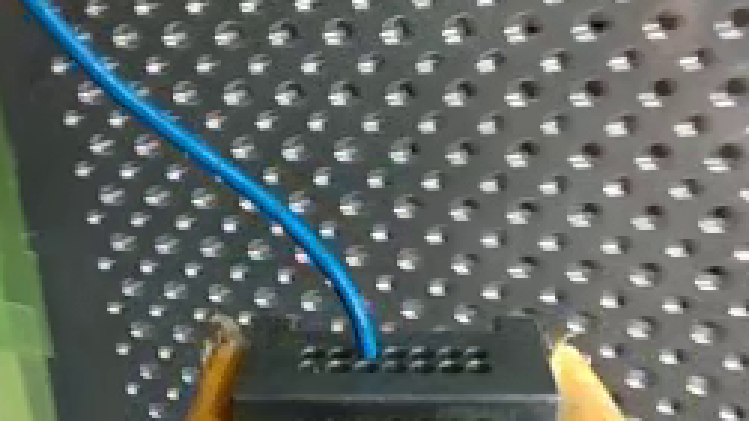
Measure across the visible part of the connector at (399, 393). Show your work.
Actual span: about 4.0 cm
Edge pixels: (233, 396), (556, 392)
Apparent span = sqrt((556 - 233)^2 + (396 - 392)^2) = 323 px
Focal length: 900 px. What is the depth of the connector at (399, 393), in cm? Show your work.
Depth = focal length * actual span / apparent span = 900 * 4.0 / 323 = 11.1 cm
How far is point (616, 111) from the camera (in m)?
0.276
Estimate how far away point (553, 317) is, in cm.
31.3
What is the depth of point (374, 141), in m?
0.305
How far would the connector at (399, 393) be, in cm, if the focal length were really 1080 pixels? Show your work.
Depth = focal length * actual span / apparent span = 1080 * 4.0 / 323 = 13.4 cm
